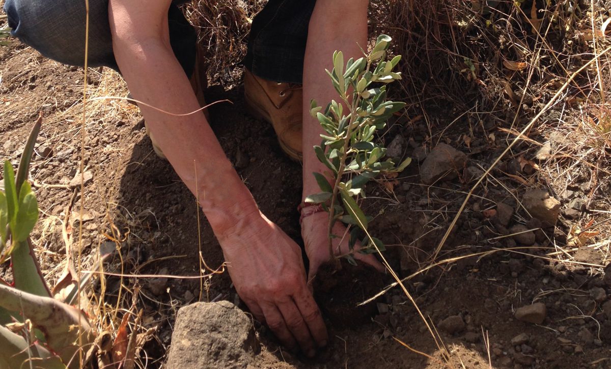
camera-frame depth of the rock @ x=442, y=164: 120.2 cm
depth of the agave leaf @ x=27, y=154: 98.7 cm
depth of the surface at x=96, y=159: 137.4 cm
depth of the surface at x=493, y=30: 134.4 cm
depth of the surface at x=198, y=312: 101.3 cm
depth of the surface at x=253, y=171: 129.1 cm
